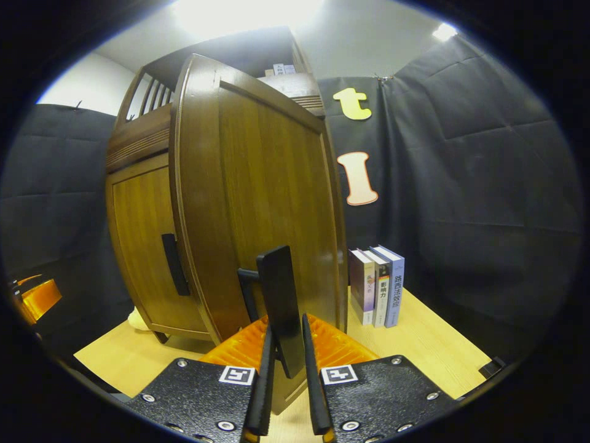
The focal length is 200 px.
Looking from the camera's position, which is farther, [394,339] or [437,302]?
[437,302]

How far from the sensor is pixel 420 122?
0.408ft

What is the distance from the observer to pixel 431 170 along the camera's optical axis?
12.7cm

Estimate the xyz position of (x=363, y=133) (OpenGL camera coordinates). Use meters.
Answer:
(0.071, 0.104, -0.177)

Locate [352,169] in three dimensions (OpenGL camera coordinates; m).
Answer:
(0.057, 0.059, -0.185)

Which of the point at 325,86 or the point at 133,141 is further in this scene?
the point at 325,86

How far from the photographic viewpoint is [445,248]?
12.0 centimetres

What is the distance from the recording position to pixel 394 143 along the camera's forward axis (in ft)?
0.547

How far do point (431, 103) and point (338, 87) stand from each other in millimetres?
112

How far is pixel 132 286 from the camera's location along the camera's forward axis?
0.207 ft

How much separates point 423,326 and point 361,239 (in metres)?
0.121

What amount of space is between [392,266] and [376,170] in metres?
0.132

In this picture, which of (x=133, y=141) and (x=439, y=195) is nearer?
(x=133, y=141)

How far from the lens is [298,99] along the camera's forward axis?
56mm

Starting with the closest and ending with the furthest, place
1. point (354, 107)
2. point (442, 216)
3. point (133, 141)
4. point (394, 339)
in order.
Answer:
point (133, 141)
point (394, 339)
point (442, 216)
point (354, 107)

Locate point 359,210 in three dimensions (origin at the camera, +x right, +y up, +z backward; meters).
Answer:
(0.064, 0.013, -0.187)

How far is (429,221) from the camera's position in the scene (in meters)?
0.135

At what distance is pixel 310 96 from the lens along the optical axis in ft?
0.183

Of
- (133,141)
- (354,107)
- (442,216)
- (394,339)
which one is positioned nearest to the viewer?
(133,141)

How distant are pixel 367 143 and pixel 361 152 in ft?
0.046

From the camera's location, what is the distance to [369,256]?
0.101 meters

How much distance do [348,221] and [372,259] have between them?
100mm

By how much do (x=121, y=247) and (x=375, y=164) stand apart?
0.211 metres
